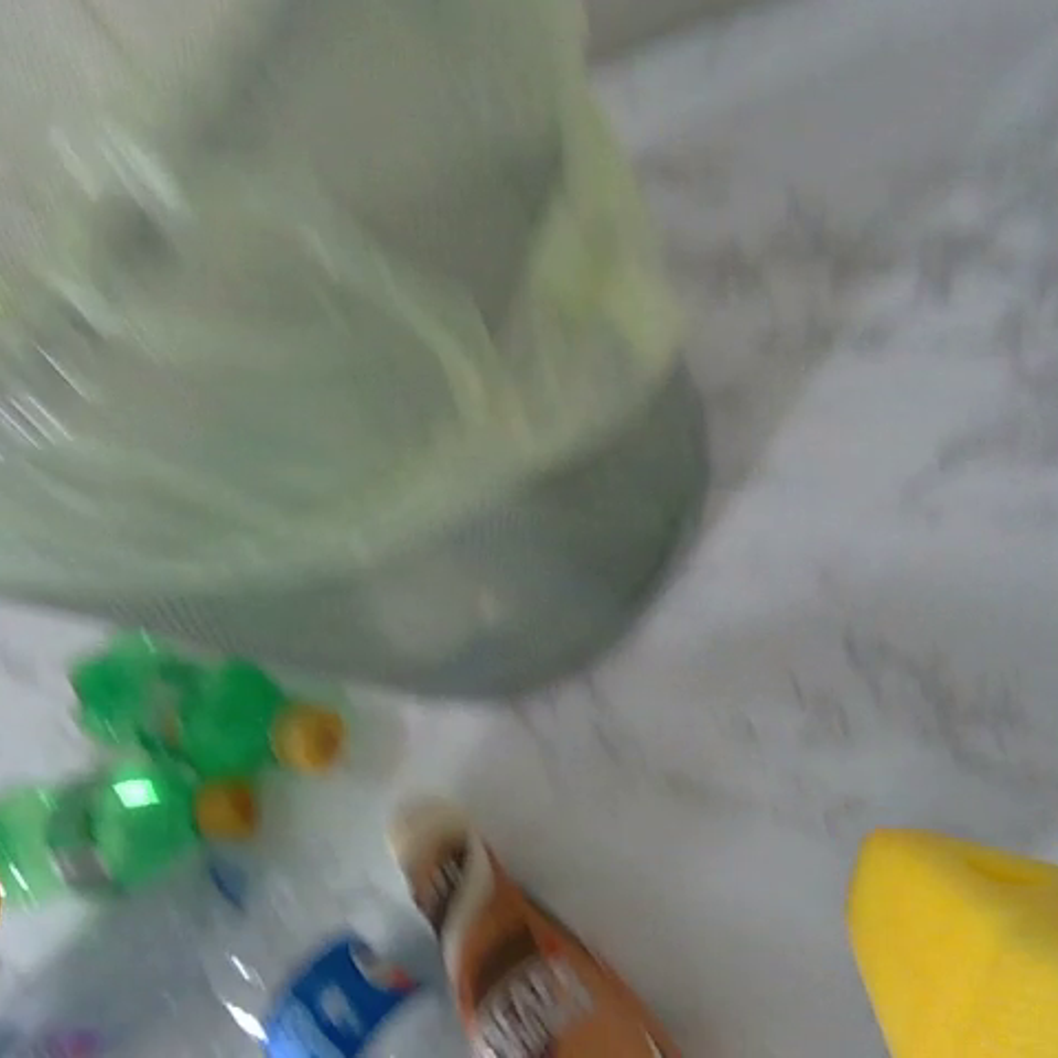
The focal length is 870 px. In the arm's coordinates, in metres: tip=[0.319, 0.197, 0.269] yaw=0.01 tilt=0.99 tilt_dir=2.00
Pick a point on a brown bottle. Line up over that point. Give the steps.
Brown bottle: pixel (536, 997)
Spot straight below the gripper: (824, 921)
Error right in the picture ≈ -0.082 m
Error up in the picture ≈ -0.023 m
Picture right, in the arm's axes = (cos(yaw), sin(yaw)) = (cos(0.01), sin(0.01)) = (1.000, 0.010)
Picture up, in the arm's axes = (-sin(yaw), cos(yaw)) = (-0.010, 1.000)
Move = error right · picture right + error up · picture up = -0.082 · (1.000, 0.010) + (-0.023) · (-0.010, 1.000) = (-0.082, -0.024) m
Goal = tip + move = (0.319, 0.197) + (-0.082, -0.024) = (0.237, 0.173) m
Length of the move = √((-0.082)² + (-0.024)²) = 0.085 m
Lined up to begin with (within 0.02 m)? 0.085 ≥ 0.02, so no
